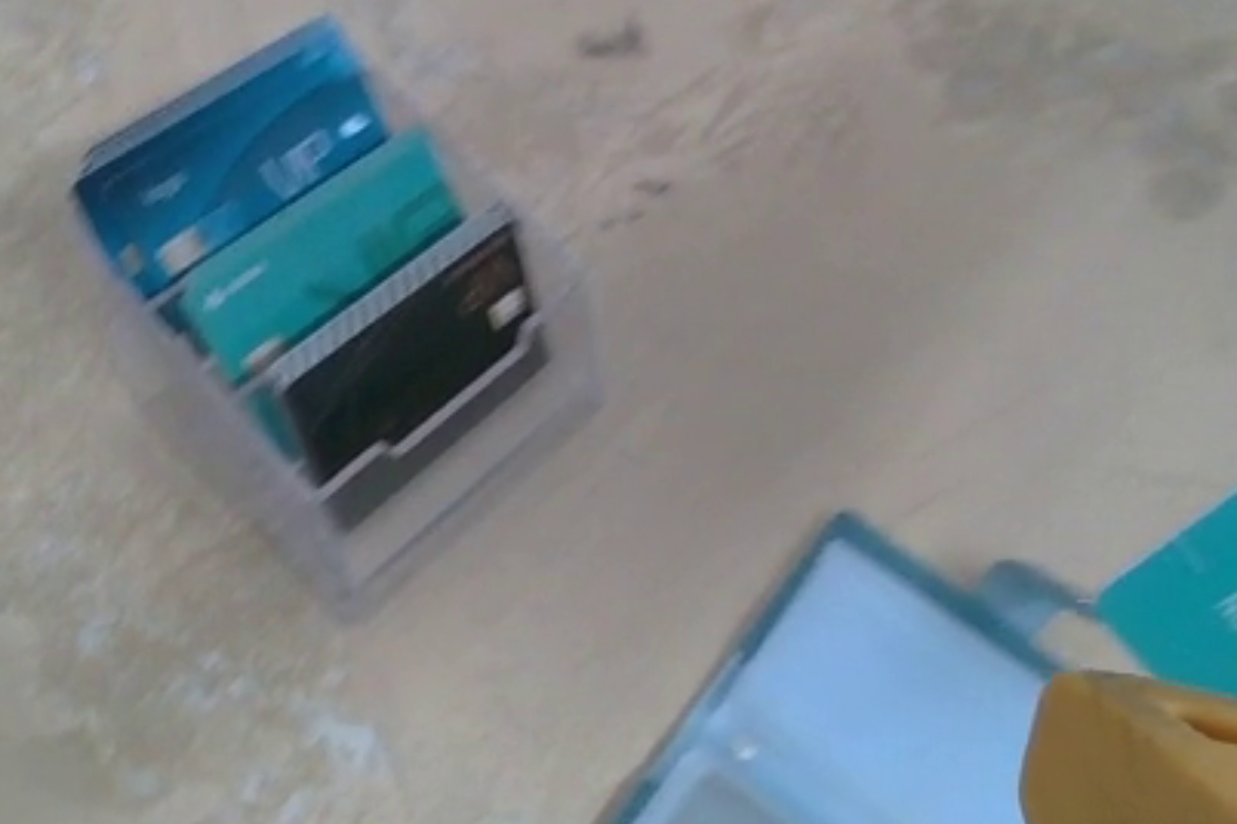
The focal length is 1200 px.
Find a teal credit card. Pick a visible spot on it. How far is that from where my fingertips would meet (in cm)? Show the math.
Where the fingertips would meet: at (484, 734), depth ≈ 9.4 cm
Teal credit card: at (324, 250), depth ≈ 33.0 cm
Forward = object depth − fingertip depth = 33.0 − 9.4 = 23.6 cm
Right of the fingertips ≈ -4.2 cm
Down from the fingertips ≈ -4.7 cm
Total distance = √(forward² + right² + down²) = √(23.6² + (-4.2)² + (-4.7)²) = 24.4 cm
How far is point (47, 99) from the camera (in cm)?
42.3
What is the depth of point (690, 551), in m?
0.346
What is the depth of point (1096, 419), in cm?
38.8
